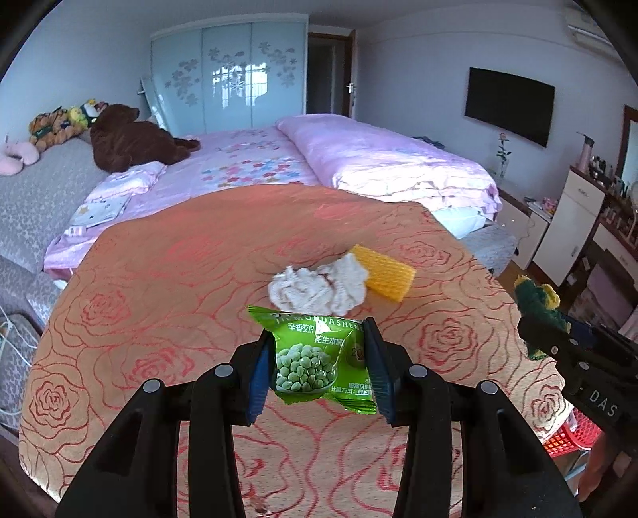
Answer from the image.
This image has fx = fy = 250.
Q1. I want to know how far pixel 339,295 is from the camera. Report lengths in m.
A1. 0.201 m

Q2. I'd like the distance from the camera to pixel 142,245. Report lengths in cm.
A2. 28.9 cm

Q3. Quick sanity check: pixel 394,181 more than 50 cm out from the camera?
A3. yep

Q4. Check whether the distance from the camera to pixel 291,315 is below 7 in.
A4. yep

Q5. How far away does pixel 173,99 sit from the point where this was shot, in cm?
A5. 236.2 cm

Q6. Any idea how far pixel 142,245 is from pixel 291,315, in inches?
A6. 12.2 in

